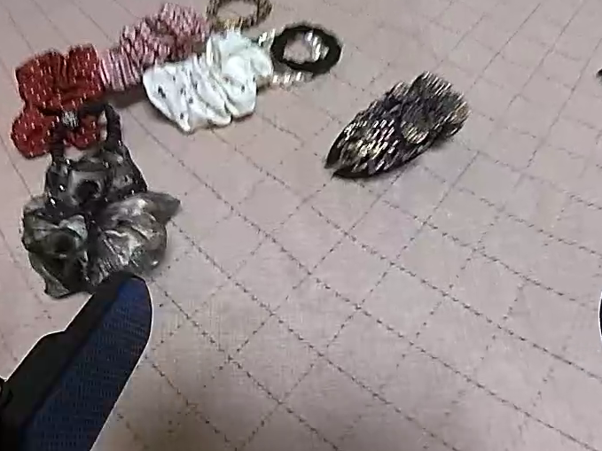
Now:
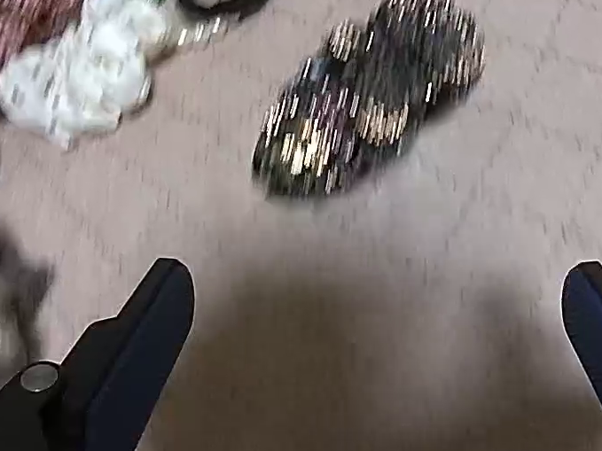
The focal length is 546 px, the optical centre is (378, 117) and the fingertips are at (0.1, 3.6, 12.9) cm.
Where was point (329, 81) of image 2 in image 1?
[385, 114]
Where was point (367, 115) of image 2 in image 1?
[408, 132]
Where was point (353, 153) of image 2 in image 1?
[394, 153]
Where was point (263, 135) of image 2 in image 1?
[341, 137]
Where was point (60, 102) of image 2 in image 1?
[193, 101]
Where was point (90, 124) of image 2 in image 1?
[212, 119]
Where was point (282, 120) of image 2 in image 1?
[354, 130]
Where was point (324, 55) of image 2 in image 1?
[386, 100]
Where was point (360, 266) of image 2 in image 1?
[386, 217]
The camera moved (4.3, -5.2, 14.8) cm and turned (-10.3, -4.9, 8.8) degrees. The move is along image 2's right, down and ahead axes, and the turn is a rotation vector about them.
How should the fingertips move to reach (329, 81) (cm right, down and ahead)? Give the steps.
In image 1: (385, 114)
Lens distortion: small
With the camera's turn undone = (385, 114) rotated by (10.3, 4.9, -8.8) degrees = (424, 10)
Disparity in x = 424 - 329 = 95 px
Pixels from centre = 424 - 378 = 46 px
Depth = (focal length · move right - pixels from centre · move ahead) / disparity = (546 · 4.3 - 46 · 14.8) / 95 = (2347.8 - 680.8) / 95 = 1667 / 95 = 17.5 cm
Right of the camera = (x - centre x) · depth / focal length = (329 - 378) · 17.5 / 546 = -1.6 cm
Down from the camera = (y - centre y) · depth / focal length = (81 - 117) · 17.5 / 546 = -1.2 cm
From the fingertips = (right, down, depth) - fingertips = (-1.6, -1.2, 17.5) - (0.1, 3.6, 12.9) = (-1.7, -4.8, 4.6) cm
Would the fingertips close on that exact spot? no
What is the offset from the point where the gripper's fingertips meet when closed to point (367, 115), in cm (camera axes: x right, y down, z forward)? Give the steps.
In image 1: (408, 132)
Lens distortion: small
With the camera's turn undone = (408, 132) rotated by (10.3, 4.9, -8.8) degrees = (450, 25)
Disparity in y = 25 - 115 = -90 px
Pixels from centre = 25 - 117 = -92 px
Depth = (focal length · move down - pixels from centre · move ahead) / disparity = (546 · (-5.2) - (-92) · 14.8) / (-90) = (-2839.2 - (-1361.6)) / (-90) = -1477.6 / (-90) = 16.4 cm
Right of the camera = (x - centre x) · depth / focal length = (367 - 378) · 16.4 / 546 = -0.3 cm
Down from the camera = (y - centre y) · depth / focal length = (115 - 117) · 16.4 / 546 = -0.1 cm
From the fingertips = (right, down, depth) - fingertips = (-0.3, -0.1, 16.4) - (0.1, 3.6, 12.9) = (-0.4, -3.7, 3.5) cm
Would the fingertips close on that exact spot? no
